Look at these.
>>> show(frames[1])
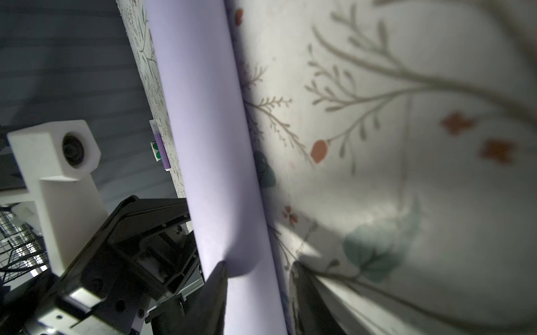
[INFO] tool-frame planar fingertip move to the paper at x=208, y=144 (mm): left 23 / up 59
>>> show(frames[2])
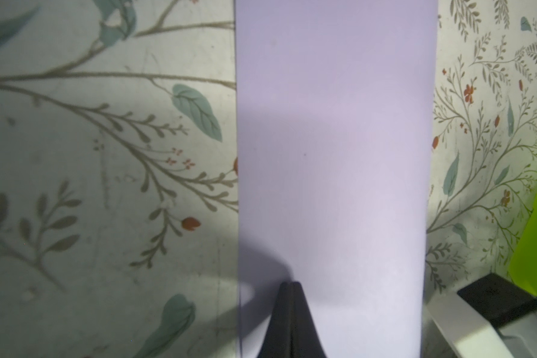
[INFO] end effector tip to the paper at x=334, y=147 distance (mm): 68
